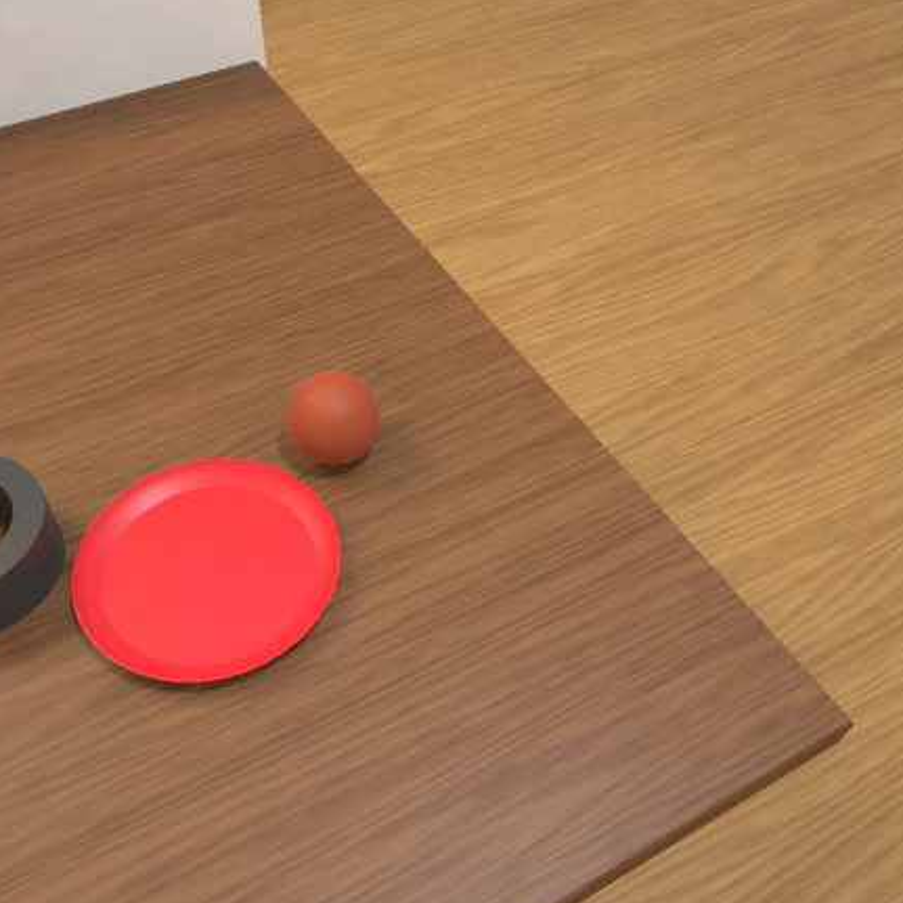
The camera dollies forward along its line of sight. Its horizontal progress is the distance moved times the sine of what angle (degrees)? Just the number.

40

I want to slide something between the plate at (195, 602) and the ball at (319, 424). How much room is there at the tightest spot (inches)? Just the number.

0.7

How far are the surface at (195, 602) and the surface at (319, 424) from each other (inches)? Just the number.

5.6

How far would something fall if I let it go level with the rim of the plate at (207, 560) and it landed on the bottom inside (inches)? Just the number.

0.4

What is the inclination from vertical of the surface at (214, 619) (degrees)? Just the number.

90

